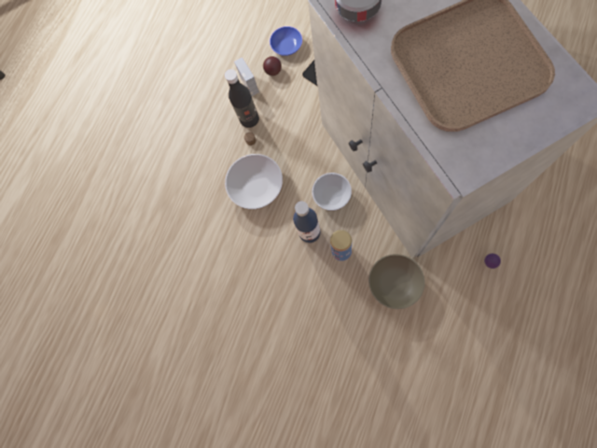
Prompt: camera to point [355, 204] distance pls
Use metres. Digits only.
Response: 1.28

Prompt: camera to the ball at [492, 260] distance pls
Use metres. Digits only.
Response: 1.17

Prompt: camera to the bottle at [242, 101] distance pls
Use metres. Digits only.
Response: 1.24

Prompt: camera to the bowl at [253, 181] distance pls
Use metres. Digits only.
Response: 1.33

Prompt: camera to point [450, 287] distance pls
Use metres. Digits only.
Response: 1.20

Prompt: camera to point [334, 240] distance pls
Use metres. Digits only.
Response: 1.13

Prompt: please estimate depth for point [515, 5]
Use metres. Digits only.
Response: 0.83

